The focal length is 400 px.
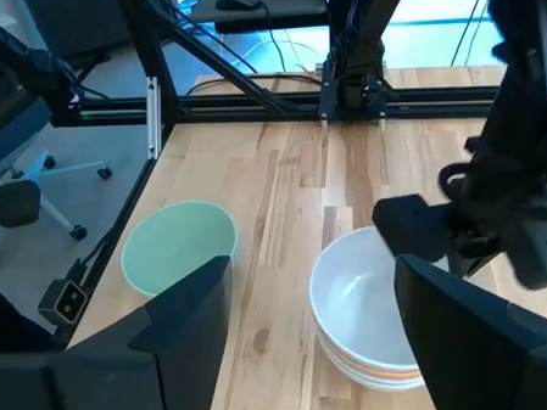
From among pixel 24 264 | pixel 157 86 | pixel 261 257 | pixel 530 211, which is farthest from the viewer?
pixel 24 264

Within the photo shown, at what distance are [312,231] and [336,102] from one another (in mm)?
301

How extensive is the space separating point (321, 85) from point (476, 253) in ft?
1.922

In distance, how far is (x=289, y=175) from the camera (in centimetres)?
68.4

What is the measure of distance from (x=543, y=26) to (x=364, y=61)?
1.549ft

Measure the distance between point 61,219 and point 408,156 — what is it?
166.2cm

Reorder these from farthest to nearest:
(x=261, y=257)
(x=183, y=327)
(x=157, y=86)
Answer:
(x=157, y=86), (x=261, y=257), (x=183, y=327)

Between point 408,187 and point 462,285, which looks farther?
point 408,187

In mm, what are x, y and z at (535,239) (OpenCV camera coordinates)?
(166, 22, 248)

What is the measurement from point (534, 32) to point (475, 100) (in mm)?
608

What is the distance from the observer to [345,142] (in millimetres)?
724

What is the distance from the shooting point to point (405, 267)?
9.9cm

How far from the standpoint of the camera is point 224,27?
41.72 inches

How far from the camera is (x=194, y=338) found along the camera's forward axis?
0.074 metres

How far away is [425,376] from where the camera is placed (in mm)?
88

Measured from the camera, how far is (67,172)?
2.111 metres

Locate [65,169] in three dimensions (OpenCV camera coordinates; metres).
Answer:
(-1.102, -0.187, 2.099)

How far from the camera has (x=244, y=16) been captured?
103.3 cm

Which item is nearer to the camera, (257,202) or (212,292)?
(212,292)

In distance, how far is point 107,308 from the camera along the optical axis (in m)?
0.543

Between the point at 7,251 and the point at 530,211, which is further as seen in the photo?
the point at 7,251

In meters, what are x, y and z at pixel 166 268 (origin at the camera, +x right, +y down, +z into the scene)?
(-0.150, 0.089, 0.558)

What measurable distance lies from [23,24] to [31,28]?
5.1cm
